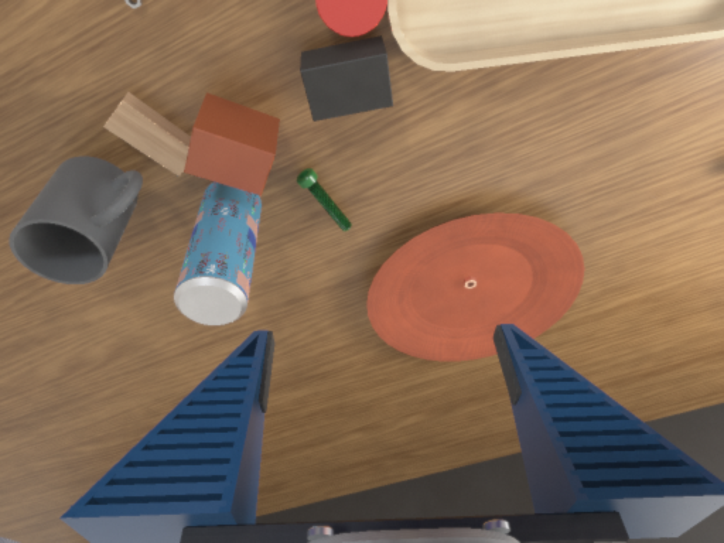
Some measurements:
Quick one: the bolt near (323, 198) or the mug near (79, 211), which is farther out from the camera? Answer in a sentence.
Of the mug near (79, 211) and the bolt near (323, 198), the more distant from the viewpoint is the bolt.

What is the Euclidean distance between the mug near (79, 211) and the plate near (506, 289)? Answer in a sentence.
The direct distance between the mug near (79, 211) and the plate near (506, 289) works out to 0.439 meters.

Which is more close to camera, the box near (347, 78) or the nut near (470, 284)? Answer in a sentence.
In this photo, of the box near (347, 78) and the nut near (470, 284), the one closer to the camera is the box.

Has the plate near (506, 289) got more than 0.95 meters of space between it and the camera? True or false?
False.

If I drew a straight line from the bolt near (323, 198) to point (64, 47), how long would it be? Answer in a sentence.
The distance from the bolt near (323, 198) to point (64, 47) is 0.225 meters.

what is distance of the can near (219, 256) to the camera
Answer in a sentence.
The image puts the can near (219, 256) at a depth of 0.351 meters.

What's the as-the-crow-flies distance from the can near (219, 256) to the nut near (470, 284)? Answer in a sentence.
Measured in 3D, the distance from the can near (219, 256) to the nut near (470, 284) is 0.299 meters.

